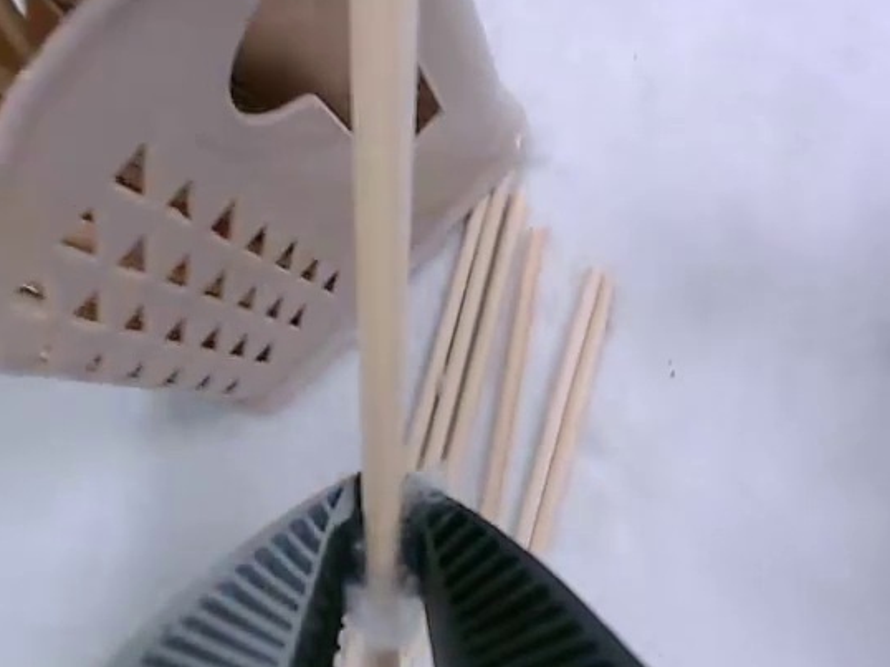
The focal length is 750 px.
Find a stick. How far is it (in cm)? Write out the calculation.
Position in the image: (516, 209)
Edges: (449, 482), (520, 194)
Size in the image = √((520 - 449)² + (482 - 194)²) = 297 px
Physical size ≈ 10.1 cm
Depth = focal length · physical size / size in the image = 750 · 10.1 / 297 = 25.5 cm
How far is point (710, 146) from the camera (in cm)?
24.6
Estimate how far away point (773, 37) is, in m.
0.247
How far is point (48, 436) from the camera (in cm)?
30.1
